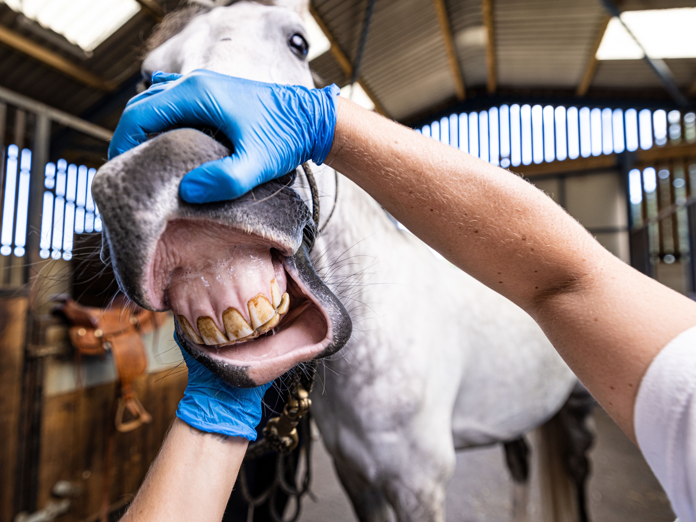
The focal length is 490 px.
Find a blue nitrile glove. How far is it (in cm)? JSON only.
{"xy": [241, 119], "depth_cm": 40.6}
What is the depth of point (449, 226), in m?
0.40
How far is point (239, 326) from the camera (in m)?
0.40
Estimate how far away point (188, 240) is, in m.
0.39
